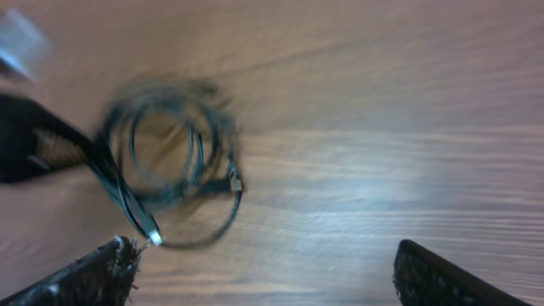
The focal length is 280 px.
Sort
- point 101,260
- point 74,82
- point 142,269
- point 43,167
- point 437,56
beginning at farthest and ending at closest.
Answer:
point 74,82
point 142,269
point 437,56
point 43,167
point 101,260

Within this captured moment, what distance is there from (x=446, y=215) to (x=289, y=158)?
161 millimetres

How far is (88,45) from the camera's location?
499 millimetres

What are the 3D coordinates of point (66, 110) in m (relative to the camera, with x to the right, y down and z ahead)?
(-0.341, -0.069, 0.459)

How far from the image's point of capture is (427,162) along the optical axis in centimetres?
26.9

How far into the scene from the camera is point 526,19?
284 mm

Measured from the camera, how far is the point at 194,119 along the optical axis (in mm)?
372

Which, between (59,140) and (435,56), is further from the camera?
(435,56)

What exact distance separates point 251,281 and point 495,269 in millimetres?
218

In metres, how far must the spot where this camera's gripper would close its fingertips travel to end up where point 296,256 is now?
0.20

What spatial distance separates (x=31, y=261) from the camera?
0.38m

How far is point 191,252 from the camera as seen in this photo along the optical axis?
31.4 centimetres

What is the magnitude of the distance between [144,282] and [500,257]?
1.175ft

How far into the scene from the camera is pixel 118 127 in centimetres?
41.1

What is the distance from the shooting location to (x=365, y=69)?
32.0cm

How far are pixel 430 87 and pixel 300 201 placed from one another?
18.4cm

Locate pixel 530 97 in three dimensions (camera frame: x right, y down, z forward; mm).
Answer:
(248, -52, 260)

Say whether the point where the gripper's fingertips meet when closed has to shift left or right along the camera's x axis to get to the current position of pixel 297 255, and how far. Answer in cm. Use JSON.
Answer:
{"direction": "right", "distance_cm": 2.8}

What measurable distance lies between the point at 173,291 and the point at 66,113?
1.166 ft

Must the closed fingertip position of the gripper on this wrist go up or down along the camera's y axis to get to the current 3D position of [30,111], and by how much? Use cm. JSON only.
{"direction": "up", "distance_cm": 6.5}

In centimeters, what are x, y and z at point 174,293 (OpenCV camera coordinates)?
(-10.5, 15.8, 30.4)

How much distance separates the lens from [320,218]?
283mm

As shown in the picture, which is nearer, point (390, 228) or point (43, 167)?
point (43, 167)

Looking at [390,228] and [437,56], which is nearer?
[390,228]

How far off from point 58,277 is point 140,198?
317mm

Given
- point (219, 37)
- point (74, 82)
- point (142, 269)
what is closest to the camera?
point (142, 269)

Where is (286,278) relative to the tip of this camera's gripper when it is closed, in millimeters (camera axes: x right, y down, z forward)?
(17, 92, 180)
